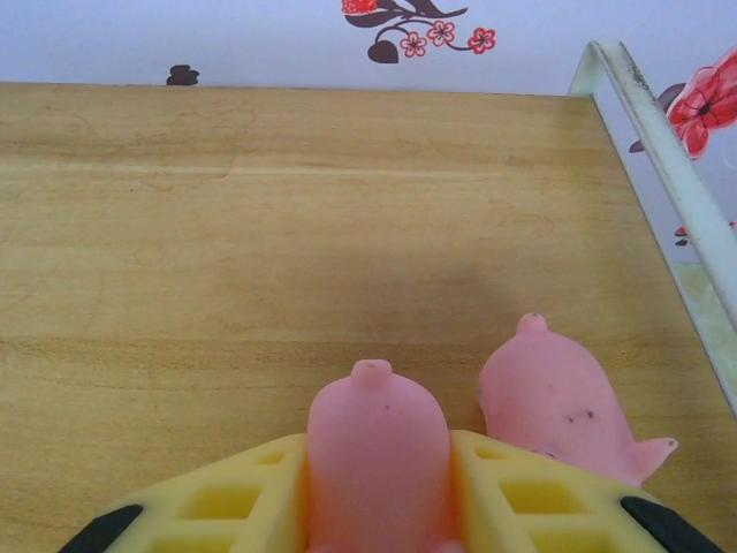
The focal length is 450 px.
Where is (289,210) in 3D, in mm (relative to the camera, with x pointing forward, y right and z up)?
(155, -28, 23)

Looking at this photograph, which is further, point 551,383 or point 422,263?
point 422,263

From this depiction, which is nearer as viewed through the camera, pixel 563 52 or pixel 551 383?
pixel 551 383

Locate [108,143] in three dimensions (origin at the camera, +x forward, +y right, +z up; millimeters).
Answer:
(172, -102, 52)

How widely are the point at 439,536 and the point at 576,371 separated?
0.155 ft

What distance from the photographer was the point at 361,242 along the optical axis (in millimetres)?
147

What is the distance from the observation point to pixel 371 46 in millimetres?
357

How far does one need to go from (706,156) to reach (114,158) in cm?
50.5

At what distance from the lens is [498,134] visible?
18.0 centimetres

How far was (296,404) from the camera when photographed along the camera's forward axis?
117 mm

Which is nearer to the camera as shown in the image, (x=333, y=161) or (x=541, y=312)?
(x=541, y=312)

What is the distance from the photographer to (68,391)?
0.385 ft

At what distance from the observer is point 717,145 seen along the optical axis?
422 millimetres

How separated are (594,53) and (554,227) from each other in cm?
8.4

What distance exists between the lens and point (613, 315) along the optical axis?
13.4cm

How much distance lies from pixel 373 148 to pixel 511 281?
0.247 feet

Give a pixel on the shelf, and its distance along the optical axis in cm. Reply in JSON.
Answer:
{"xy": [232, 230], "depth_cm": 14.9}

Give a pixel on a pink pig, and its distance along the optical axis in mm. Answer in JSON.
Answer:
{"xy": [379, 421], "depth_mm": 78}

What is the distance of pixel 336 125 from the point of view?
0.594 feet
